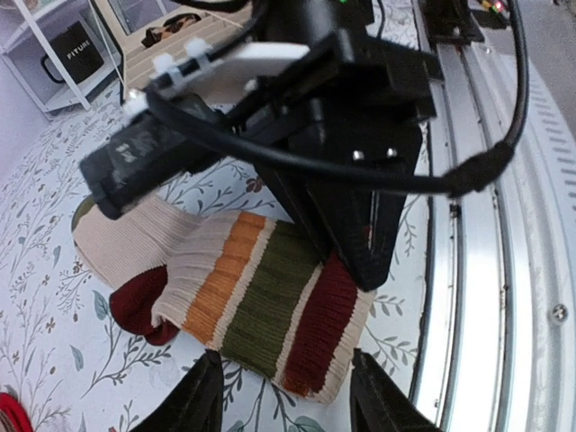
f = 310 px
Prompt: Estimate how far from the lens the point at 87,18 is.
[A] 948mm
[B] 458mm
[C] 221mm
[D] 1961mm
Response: [B]

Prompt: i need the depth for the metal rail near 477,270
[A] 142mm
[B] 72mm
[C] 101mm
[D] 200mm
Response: [A]

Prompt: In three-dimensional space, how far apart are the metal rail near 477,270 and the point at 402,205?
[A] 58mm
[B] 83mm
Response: [A]

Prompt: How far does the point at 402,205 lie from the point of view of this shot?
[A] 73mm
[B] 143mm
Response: [B]

